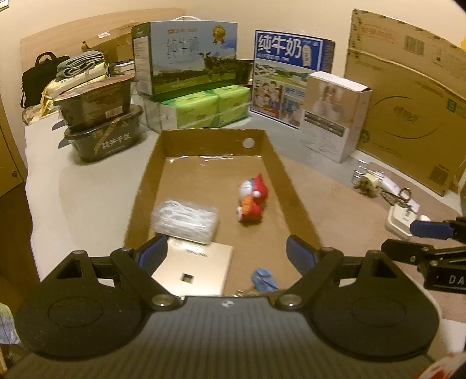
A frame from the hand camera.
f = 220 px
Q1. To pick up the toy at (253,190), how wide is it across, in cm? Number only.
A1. 4.0

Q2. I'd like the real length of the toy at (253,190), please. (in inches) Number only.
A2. 2.8

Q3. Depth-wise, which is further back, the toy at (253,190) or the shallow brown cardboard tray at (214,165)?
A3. shallow brown cardboard tray

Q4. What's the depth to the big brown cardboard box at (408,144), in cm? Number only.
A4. 41.2

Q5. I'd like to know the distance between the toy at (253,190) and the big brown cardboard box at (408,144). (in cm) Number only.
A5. 45.6

